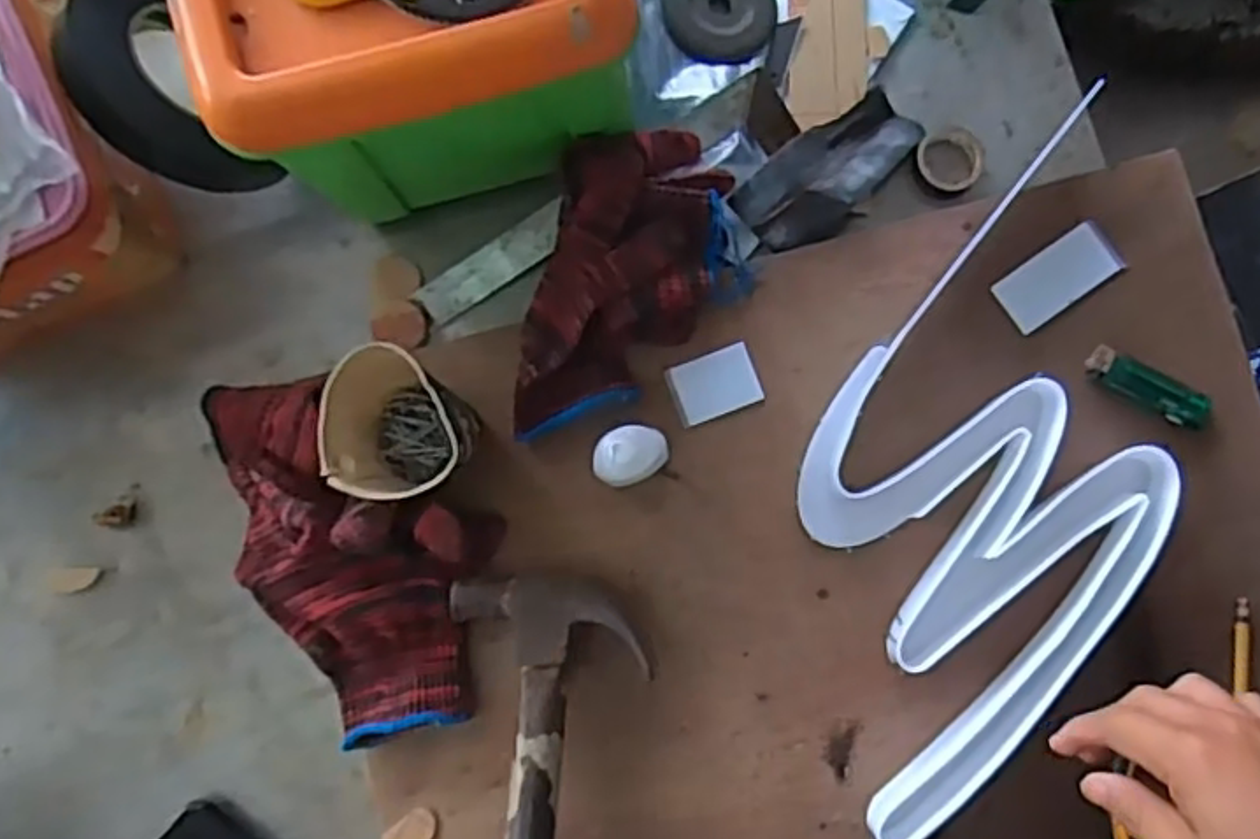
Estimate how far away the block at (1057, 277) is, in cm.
63.8
